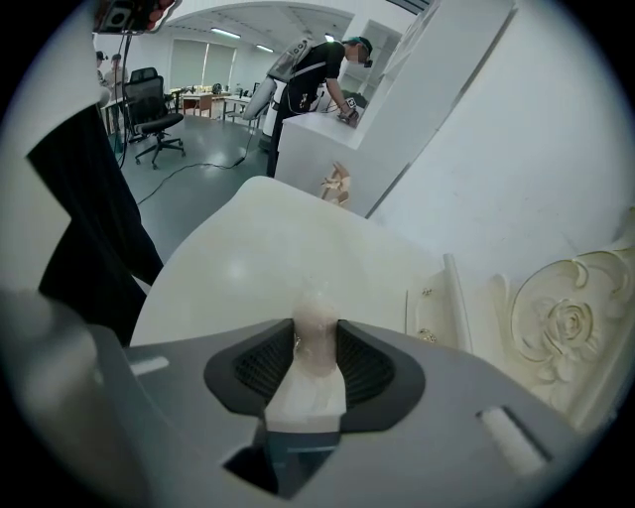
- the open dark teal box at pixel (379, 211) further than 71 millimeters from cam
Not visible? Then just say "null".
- null
